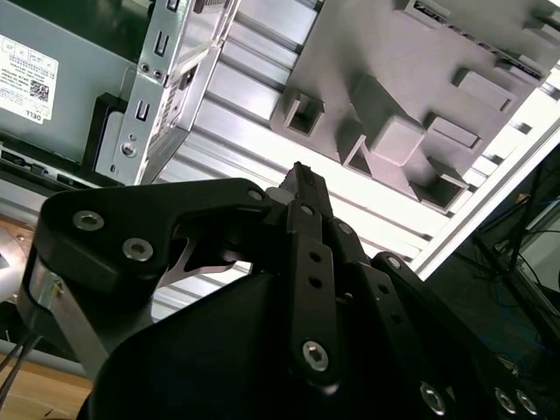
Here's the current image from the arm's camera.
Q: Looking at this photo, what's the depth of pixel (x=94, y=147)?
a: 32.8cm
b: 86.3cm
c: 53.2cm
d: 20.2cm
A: d
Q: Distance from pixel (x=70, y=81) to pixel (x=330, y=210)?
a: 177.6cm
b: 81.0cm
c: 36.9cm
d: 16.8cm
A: d
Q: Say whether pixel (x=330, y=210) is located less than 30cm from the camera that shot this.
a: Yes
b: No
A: a
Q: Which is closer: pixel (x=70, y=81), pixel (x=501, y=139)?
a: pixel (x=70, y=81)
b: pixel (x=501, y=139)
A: a
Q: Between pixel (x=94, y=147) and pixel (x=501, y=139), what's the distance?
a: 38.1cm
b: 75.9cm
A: a
